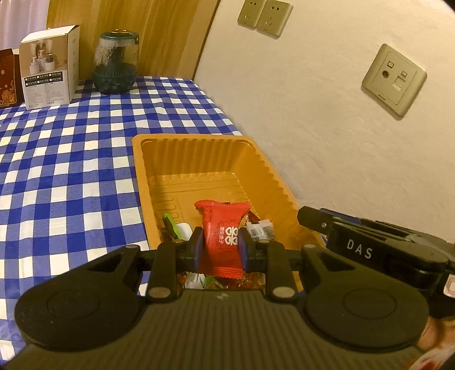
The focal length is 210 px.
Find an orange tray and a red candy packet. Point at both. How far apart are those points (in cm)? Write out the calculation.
Orange tray: pixel (205, 159), depth ≈ 36.8 cm
Red candy packet: pixel (222, 238), depth ≈ 14.9 cm
Offset in the image plane ≈ 8.2 cm
Depth offset = 36.8 - 14.9 = 21.9 cm
Total distance = √(offset in the image plane² + depth offset²) = √(8.2² + 21.9²) = 23.4 cm
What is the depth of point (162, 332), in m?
0.043
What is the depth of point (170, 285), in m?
0.064
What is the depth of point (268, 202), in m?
0.339
